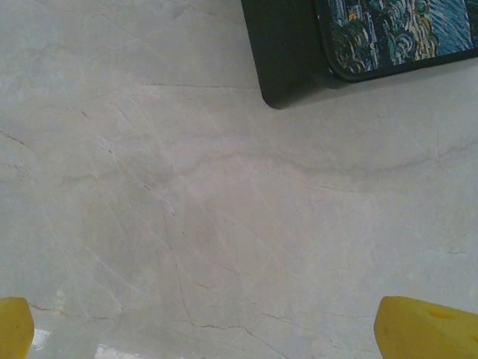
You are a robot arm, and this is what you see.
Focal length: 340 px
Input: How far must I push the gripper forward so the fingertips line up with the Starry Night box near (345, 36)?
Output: 93 millimeters
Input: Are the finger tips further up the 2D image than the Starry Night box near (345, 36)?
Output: no
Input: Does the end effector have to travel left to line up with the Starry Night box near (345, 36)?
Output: no
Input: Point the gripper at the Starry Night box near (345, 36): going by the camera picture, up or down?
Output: up
